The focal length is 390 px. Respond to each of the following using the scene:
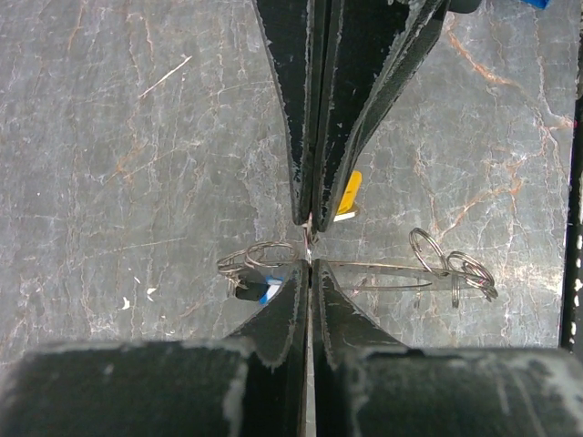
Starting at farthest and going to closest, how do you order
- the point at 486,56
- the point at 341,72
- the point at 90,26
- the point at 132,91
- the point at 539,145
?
the point at 90,26 → the point at 132,91 → the point at 486,56 → the point at 539,145 → the point at 341,72

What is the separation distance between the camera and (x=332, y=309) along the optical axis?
0.10m

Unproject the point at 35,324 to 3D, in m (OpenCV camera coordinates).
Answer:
(-0.231, 0.096, 0.368)

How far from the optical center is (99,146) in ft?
1.34

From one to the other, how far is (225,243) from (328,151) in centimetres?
26.1

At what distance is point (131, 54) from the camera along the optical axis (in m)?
0.43

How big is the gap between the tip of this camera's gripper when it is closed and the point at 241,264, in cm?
19.6

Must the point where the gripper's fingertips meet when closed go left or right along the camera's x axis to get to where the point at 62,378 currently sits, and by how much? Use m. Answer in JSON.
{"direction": "left", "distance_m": 0.026}

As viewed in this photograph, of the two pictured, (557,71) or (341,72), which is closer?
(341,72)

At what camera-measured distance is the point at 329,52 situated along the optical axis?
0.09 metres

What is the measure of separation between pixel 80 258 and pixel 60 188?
0.08 metres

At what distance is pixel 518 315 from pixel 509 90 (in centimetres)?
19.4

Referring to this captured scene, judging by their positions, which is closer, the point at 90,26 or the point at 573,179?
the point at 573,179

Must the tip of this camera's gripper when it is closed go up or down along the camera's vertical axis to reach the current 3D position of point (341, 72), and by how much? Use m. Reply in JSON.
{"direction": "up", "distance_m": 0.051}

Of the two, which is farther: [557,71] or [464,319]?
[557,71]

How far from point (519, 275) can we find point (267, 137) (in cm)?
24.6

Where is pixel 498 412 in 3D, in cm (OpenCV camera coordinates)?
(1.6, 1.5, 2.9)

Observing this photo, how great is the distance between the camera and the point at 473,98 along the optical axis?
1.116 ft

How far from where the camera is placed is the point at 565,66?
0.33m

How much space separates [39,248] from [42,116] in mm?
147

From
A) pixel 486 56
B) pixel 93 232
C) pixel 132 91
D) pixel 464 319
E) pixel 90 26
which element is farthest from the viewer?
pixel 90 26

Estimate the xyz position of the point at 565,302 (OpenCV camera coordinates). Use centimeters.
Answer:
(20.9, 6.4, 28.6)

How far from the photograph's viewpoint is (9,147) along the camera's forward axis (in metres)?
0.43

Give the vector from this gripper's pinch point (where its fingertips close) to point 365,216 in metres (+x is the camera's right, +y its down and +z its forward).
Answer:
(0.056, -0.021, 0.183)

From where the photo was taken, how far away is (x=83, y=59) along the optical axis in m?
0.44

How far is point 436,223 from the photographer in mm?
318

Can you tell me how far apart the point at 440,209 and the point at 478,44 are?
6.53 inches
